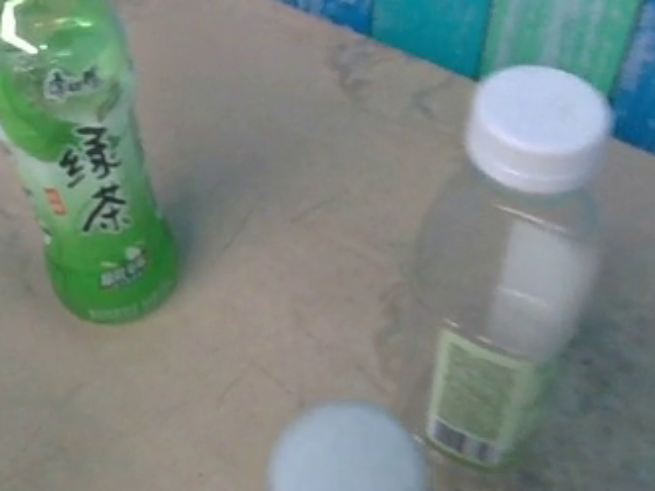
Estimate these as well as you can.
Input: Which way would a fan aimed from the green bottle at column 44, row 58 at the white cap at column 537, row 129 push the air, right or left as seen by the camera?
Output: Right.
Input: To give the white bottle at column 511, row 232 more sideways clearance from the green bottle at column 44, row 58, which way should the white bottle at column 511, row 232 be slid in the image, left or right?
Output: Right.
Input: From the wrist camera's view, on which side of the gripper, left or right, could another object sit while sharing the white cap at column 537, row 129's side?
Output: Right.
